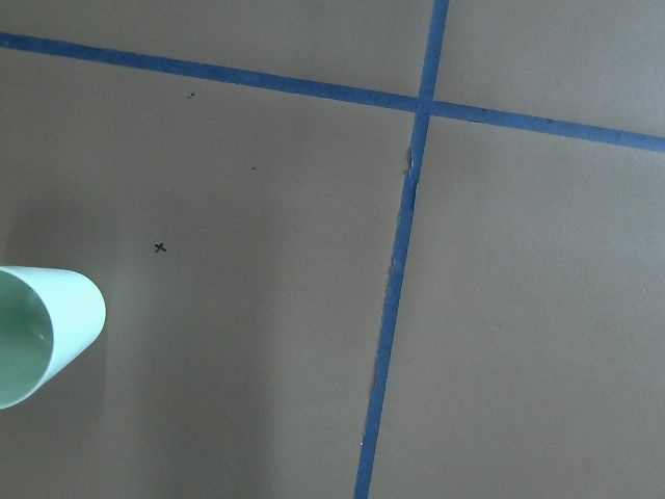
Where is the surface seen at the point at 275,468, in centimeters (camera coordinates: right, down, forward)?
(-4.1, 15.6, 34.1)

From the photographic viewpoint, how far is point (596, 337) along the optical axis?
34.3 centimetres

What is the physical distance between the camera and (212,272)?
334 millimetres

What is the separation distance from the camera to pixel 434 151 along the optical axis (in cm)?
33.4

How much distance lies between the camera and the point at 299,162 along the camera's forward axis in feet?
1.088

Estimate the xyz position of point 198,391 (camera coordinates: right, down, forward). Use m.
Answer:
(-0.095, 0.101, 0.337)

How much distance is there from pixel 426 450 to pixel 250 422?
12.7 centimetres

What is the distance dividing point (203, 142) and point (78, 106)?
87 mm

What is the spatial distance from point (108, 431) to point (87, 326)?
0.290 ft

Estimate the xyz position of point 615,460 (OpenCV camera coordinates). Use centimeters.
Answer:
(20.5, 15.4, 34.8)

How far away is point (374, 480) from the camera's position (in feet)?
1.127

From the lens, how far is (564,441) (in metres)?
0.346

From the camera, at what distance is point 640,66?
33.5 centimetres

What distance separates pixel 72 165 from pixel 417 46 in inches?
9.83

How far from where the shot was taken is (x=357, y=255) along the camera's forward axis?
33.6 centimetres

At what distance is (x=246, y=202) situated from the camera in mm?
332

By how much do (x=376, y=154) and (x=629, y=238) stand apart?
7.45 inches

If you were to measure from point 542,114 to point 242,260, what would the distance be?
0.762ft

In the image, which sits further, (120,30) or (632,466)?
(632,466)
